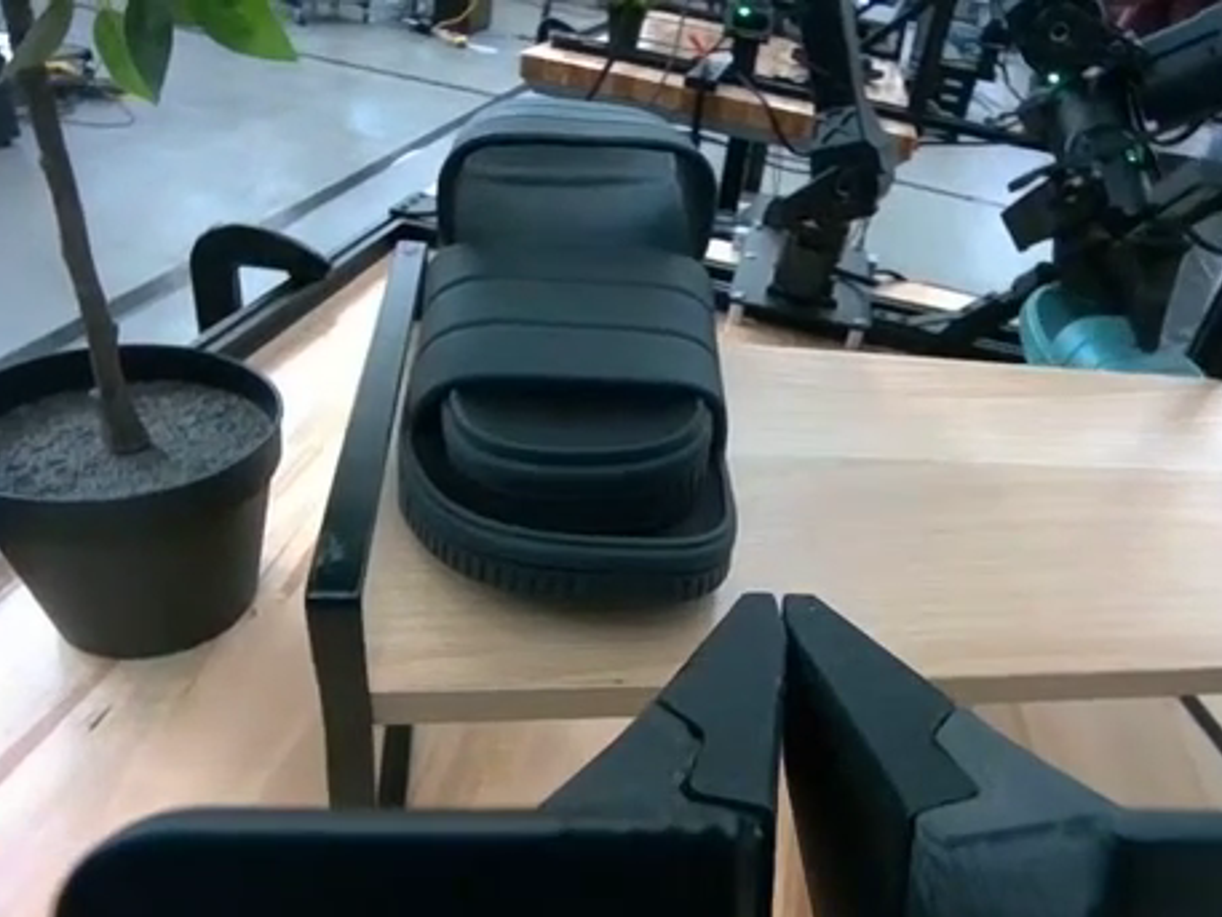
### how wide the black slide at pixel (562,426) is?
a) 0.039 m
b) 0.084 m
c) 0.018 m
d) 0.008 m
b

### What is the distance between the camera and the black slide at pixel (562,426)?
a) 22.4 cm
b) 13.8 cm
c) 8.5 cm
a

